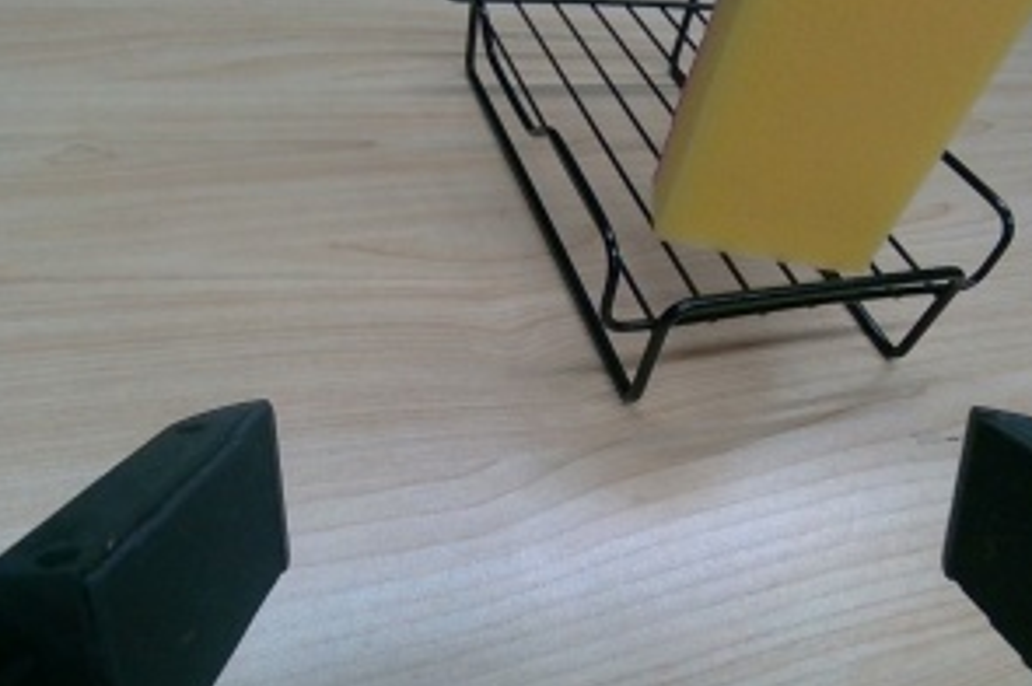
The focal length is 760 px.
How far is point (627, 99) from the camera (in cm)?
35.2
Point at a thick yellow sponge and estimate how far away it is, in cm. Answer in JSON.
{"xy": [851, 57], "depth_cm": 18.7}
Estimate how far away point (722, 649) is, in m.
0.193
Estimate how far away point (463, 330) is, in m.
0.244
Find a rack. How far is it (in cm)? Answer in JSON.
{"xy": [578, 57], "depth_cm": 36.8}
